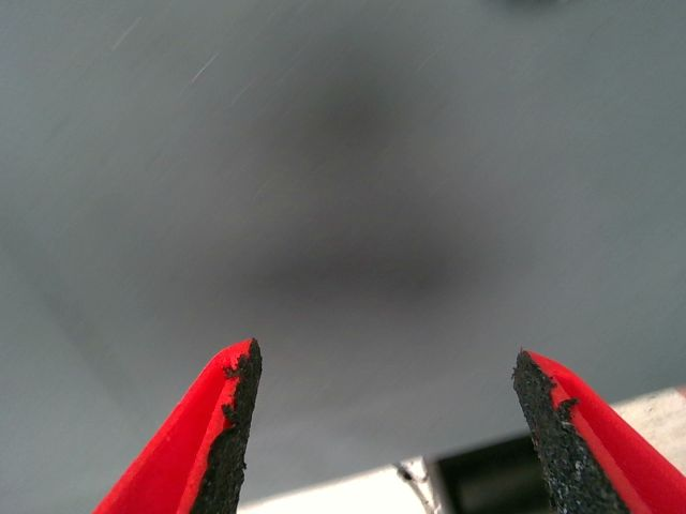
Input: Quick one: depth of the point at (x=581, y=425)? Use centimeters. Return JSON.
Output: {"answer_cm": 7.2}
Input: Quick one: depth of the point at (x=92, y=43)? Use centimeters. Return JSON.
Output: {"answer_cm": 12.9}
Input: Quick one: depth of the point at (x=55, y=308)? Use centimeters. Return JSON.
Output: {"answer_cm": 16.7}
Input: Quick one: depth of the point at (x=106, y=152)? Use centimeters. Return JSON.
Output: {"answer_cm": 14.4}
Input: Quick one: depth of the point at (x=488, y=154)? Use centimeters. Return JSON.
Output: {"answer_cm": 16.4}
